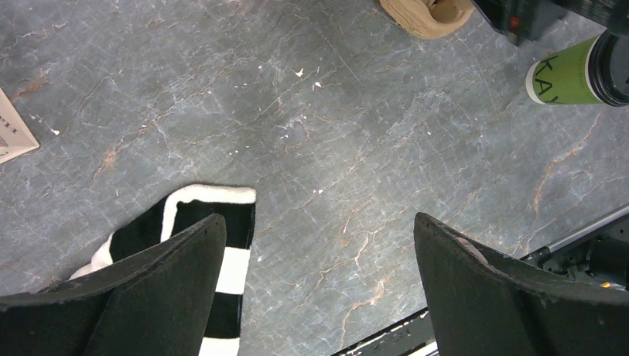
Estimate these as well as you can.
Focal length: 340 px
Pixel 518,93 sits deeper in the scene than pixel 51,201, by 9.7 cm.
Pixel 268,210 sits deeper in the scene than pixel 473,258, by 31.3 cm.
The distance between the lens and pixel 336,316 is 43.3 cm.
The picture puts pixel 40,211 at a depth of 35.7 cm.
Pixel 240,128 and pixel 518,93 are 38.0 cm apart.
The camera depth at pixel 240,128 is 38.8 cm.
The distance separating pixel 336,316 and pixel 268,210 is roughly 16.7 cm.
